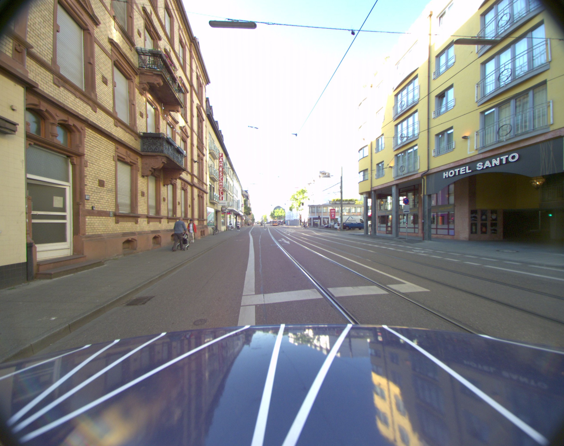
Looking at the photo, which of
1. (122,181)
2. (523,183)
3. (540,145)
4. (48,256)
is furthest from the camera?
(523,183)

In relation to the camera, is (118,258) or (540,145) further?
(540,145)

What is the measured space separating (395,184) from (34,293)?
70.7 feet

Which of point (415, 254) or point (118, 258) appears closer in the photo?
point (118, 258)

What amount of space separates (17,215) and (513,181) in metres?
25.8

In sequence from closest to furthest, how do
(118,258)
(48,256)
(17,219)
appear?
1. (17,219)
2. (48,256)
3. (118,258)

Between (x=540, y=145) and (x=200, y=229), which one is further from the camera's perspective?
(x=200, y=229)

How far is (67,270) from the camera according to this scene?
5487mm

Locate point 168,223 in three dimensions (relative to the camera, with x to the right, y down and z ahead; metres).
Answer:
(-7.00, -0.13, 12.10)

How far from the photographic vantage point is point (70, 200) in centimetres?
592

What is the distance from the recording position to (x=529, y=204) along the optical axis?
47.1 ft

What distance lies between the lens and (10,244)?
4.23 metres

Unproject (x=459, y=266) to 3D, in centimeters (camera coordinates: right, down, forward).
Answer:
(664, 154, 744)

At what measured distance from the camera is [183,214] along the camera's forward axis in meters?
15.2

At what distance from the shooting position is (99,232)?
22.5ft

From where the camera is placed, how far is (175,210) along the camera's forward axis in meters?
13.2

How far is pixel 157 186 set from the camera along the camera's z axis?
10917mm

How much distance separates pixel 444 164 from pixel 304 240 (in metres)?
11.4

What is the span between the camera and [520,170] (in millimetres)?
9535

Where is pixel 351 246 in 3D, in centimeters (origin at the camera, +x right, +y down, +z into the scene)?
(465, 144, 1338)

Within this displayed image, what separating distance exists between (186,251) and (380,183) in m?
18.8

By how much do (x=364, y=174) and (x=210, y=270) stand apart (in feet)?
70.4

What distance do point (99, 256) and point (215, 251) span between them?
5.65 meters
